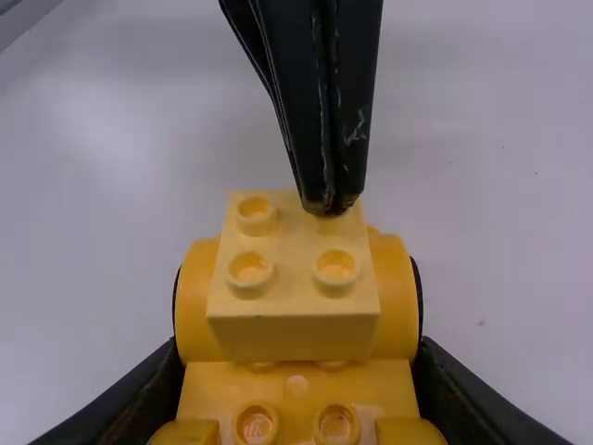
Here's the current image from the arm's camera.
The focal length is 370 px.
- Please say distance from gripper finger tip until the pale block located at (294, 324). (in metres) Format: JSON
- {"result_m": 0.031}
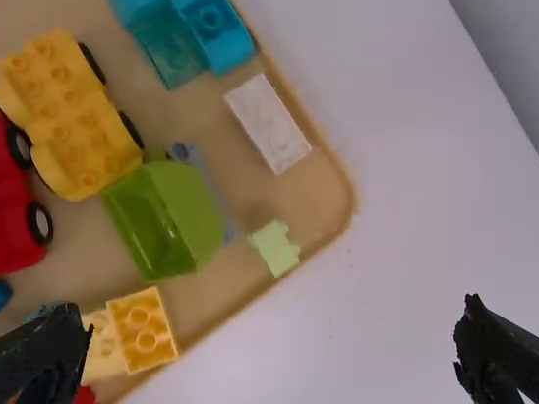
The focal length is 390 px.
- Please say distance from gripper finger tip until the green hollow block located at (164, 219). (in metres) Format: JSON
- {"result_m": 0.133}
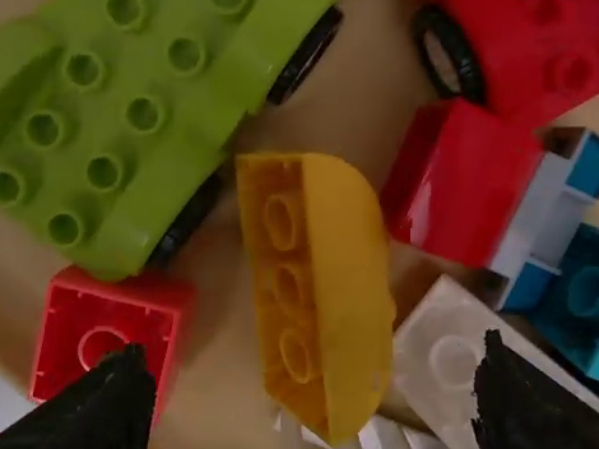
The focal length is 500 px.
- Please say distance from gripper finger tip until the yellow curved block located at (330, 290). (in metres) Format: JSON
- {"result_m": 0.017}
